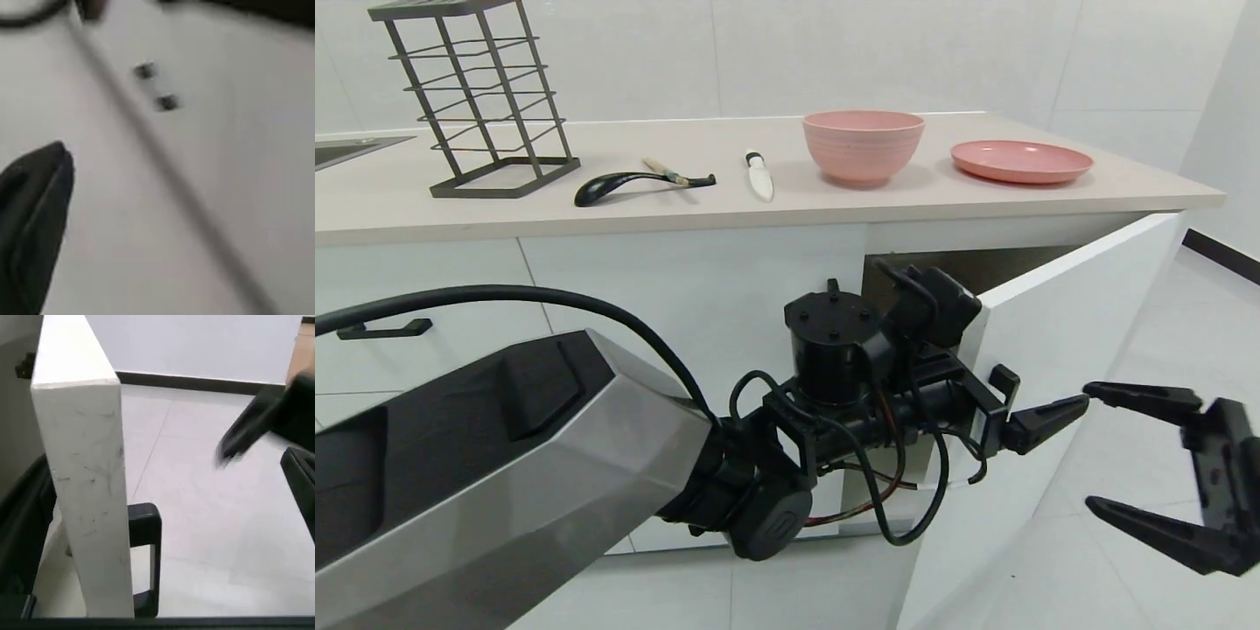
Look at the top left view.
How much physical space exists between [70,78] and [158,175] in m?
0.317

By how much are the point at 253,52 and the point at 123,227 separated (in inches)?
17.82

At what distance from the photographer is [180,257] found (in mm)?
1005

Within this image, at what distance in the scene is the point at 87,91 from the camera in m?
1.304

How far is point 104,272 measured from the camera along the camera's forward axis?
1.002 meters

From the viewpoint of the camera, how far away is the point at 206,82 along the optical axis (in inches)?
32.59

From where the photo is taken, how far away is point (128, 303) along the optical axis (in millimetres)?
959

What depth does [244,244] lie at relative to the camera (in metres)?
0.849

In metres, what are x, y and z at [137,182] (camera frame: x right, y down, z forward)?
(-0.030, 0.040, 1.124)

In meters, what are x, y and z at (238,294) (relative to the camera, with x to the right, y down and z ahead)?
(0.109, 0.187, 0.944)

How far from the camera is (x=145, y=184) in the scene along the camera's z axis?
1.121m

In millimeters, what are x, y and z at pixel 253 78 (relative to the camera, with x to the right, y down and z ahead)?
(95, -78, 697)

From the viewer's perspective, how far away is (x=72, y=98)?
129.8cm

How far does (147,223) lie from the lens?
1060 mm

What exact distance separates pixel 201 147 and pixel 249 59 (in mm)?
222
